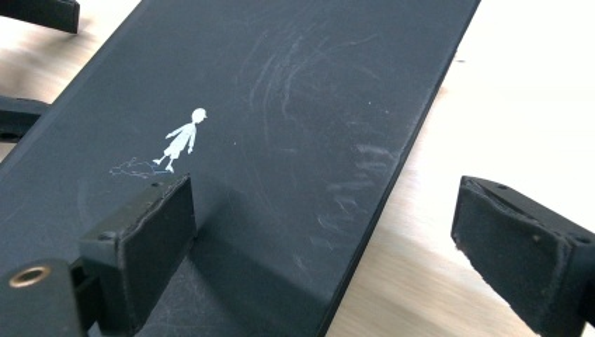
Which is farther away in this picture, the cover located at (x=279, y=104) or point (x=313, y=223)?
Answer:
cover located at (x=279, y=104)
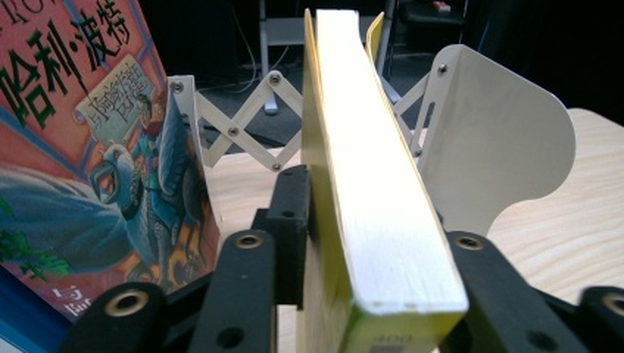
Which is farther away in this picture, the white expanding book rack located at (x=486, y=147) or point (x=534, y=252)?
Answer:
point (x=534, y=252)
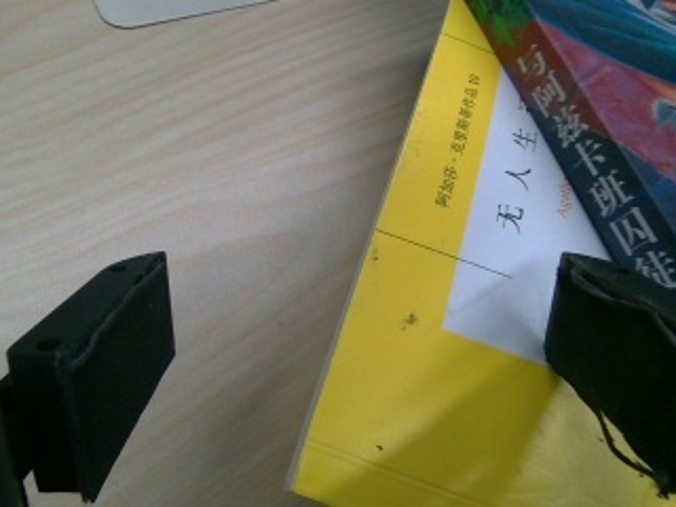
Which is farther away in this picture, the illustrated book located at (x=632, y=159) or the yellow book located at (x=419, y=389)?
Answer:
illustrated book
